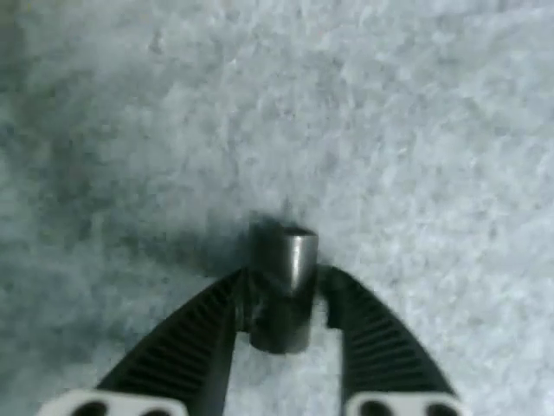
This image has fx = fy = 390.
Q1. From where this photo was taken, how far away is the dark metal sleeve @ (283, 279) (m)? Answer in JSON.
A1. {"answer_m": 0.107}

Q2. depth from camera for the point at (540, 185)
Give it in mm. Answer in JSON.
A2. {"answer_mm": 119}

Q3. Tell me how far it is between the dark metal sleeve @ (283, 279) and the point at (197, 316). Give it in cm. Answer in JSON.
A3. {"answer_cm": 2.4}

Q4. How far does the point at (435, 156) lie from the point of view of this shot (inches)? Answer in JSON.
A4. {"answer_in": 4.6}

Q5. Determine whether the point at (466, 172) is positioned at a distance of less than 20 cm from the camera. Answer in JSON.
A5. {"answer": true}

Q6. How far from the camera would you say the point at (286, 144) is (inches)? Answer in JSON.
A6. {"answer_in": 4.6}

